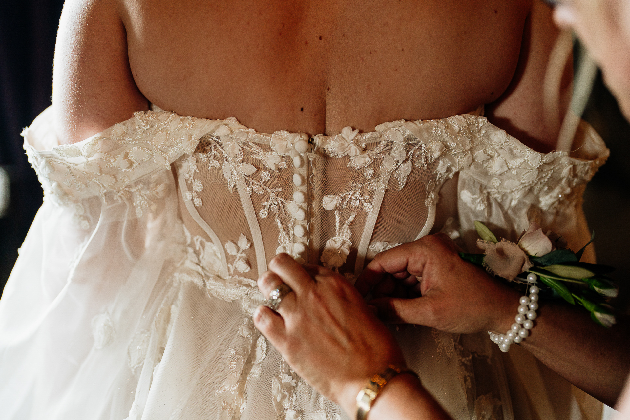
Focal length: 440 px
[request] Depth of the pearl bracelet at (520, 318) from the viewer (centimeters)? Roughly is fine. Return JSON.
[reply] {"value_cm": 36}
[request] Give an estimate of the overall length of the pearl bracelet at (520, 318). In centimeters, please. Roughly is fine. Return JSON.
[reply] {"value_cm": 7}
